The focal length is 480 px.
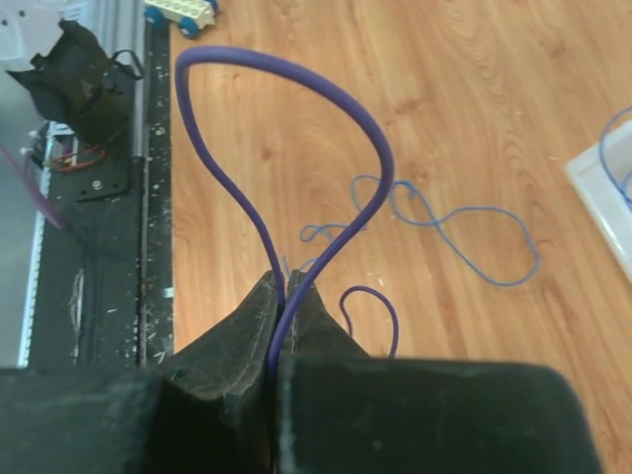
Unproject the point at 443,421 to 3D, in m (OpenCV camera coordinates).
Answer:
(0.008, 0.012, 0.031)

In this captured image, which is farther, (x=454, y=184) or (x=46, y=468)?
(x=454, y=184)

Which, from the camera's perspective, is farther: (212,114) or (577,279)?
(212,114)

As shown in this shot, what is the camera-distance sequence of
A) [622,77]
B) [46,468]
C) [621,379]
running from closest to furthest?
[46,468]
[621,379]
[622,77]

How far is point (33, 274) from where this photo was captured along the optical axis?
520 mm

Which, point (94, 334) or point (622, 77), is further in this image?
point (622, 77)

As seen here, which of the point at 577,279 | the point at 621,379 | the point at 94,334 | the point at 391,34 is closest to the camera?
the point at 621,379

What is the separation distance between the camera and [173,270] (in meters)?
0.506

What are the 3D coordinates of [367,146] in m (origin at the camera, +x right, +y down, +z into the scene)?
(0.057, -0.100, 0.532)

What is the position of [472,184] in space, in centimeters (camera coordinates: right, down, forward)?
(16.0, -5.4, 49.4)

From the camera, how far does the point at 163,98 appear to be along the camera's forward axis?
23.94 inches

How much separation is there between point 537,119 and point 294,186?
0.884 feet

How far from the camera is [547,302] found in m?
0.436

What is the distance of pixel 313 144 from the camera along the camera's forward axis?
1.782 feet

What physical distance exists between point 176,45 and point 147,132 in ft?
0.469

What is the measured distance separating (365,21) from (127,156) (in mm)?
342

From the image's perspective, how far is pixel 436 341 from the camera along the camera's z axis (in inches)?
17.18

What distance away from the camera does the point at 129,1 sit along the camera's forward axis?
691 mm

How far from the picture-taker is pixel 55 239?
0.535 metres

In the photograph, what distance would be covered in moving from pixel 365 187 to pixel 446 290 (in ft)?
0.448

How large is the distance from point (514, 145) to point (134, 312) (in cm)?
43.3

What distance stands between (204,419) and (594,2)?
0.688 meters

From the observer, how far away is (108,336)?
1.577ft
